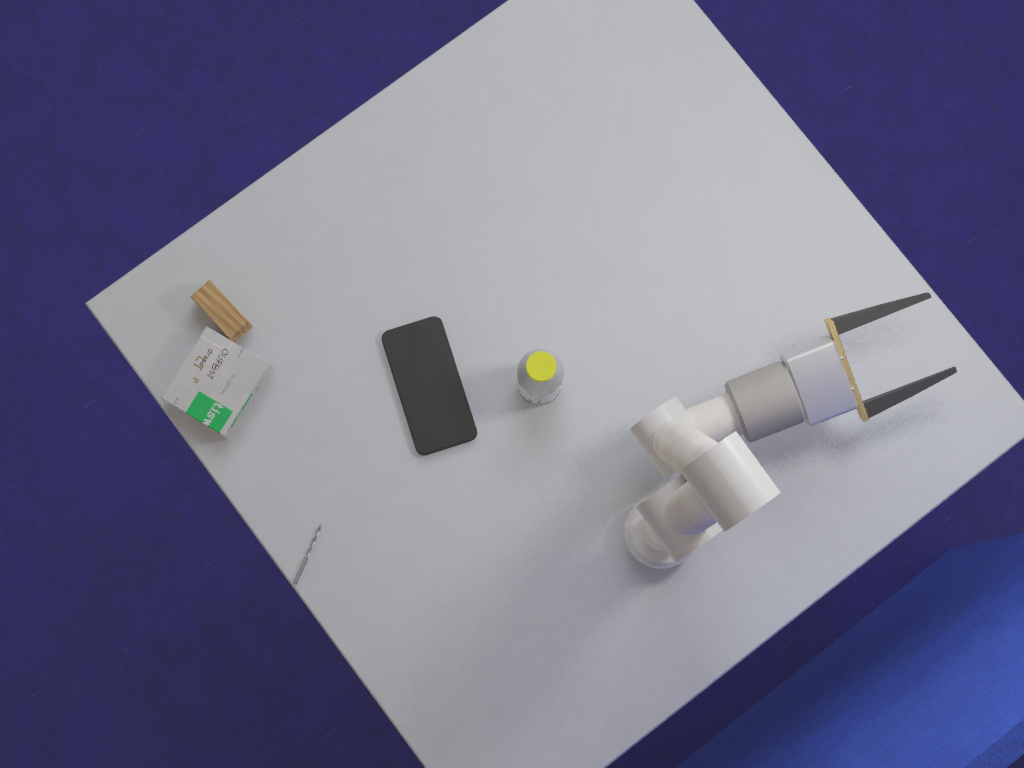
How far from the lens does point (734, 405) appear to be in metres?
1.545

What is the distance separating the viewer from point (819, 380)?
61.02 inches

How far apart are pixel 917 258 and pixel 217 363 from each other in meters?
1.194

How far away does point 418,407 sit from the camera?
5.428 feet

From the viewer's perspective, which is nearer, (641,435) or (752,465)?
(752,465)

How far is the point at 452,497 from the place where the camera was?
164.7 cm

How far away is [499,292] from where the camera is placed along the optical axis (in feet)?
5.526

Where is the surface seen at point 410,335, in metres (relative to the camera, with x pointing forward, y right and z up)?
(1.668, -0.109, 0.052)

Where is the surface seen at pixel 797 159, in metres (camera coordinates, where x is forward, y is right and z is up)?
(1.711, 0.314, 0.247)

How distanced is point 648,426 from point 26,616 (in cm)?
115.1

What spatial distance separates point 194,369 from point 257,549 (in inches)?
27.71

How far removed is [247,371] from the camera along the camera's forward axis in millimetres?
1640

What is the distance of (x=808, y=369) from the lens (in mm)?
1547

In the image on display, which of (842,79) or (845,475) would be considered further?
(842,79)

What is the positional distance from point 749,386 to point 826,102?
1.003 m

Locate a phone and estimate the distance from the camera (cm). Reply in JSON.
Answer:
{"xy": [429, 385], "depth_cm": 165.9}

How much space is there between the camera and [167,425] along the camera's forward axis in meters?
2.324

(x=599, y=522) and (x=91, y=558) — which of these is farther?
(x=91, y=558)
